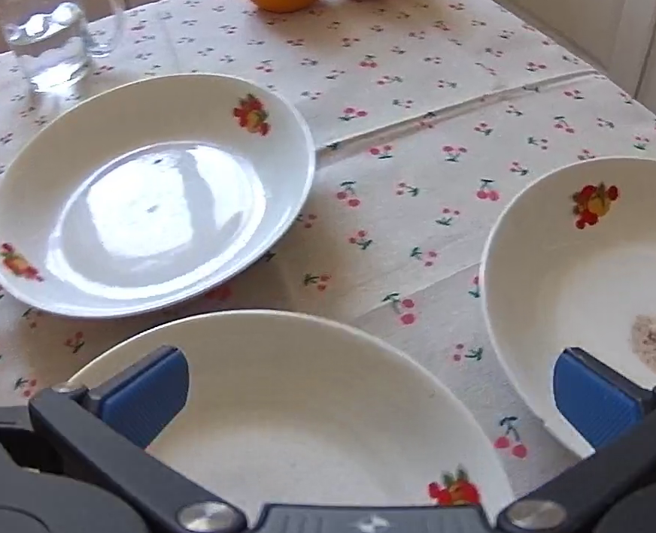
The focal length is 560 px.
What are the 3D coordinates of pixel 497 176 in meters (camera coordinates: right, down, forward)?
(0.095, -0.050, 0.303)

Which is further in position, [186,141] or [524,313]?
[186,141]

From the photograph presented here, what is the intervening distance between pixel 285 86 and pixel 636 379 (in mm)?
286

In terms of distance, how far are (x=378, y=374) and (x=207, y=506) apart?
140mm

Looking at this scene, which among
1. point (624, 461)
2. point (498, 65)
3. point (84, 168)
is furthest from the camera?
point (498, 65)

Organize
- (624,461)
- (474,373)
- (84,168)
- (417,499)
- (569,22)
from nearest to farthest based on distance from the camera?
(624,461) < (417,499) < (474,373) < (84,168) < (569,22)

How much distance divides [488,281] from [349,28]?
11.43 inches

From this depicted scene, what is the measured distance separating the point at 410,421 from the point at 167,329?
9.8cm

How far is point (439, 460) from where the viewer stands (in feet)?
0.604

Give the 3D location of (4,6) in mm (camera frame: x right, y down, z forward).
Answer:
(-241, -182, 328)

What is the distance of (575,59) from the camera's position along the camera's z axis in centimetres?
38.3

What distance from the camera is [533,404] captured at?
0.611 feet

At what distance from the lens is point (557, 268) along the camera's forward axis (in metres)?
0.250

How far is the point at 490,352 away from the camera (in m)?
0.232

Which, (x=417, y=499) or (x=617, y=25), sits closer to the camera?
(x=417, y=499)

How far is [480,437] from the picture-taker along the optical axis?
174 millimetres

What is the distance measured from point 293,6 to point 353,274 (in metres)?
0.284

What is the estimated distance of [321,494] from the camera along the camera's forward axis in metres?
0.196

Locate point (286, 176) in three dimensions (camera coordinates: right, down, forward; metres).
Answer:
(-0.022, -0.046, 0.287)

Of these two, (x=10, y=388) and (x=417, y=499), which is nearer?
(x=417, y=499)

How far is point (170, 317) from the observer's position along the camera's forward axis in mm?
255

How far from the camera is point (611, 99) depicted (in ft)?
1.135

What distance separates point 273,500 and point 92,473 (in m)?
0.134
